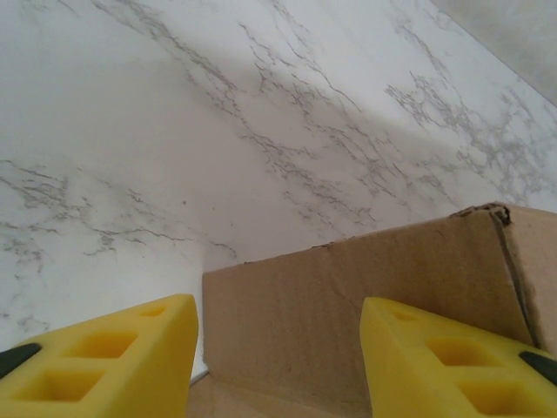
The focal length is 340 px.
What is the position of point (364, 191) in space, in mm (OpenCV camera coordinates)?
(71, -13, 279)

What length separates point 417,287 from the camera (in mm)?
87

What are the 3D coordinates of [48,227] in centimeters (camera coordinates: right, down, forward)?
(-10.7, 0.9, 15.8)

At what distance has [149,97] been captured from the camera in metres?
0.20

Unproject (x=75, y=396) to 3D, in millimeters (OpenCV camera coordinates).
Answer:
(-36, 34, 61)

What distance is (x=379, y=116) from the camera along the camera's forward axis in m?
0.31

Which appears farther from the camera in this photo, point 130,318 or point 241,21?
point 241,21

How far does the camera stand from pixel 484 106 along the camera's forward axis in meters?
0.43

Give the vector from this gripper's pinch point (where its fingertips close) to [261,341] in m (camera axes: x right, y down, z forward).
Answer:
(-0.008, 0.027, 0.048)

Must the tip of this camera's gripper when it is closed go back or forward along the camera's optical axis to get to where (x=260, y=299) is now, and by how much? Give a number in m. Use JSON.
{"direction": "forward", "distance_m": 0.049}

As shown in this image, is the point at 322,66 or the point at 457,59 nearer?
the point at 322,66

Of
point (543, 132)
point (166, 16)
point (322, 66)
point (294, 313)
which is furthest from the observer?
point (543, 132)

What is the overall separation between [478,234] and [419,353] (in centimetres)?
3.0

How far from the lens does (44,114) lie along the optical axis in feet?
0.55

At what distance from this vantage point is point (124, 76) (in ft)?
0.63

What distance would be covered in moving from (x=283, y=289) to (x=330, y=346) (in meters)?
0.03

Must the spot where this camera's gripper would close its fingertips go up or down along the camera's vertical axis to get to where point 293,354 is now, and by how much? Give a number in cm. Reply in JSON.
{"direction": "down", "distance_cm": 2.5}

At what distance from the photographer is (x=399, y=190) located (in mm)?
304

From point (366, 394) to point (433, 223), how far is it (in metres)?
0.06

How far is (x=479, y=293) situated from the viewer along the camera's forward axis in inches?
2.93

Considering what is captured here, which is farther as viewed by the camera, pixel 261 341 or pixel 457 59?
pixel 457 59

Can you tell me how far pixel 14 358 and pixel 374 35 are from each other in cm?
36.8

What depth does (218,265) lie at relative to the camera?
0.20 m

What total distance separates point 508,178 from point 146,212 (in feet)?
1.44

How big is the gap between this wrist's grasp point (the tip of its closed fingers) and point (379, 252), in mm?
33

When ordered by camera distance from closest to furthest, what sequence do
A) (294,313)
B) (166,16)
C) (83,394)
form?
(83,394)
(294,313)
(166,16)
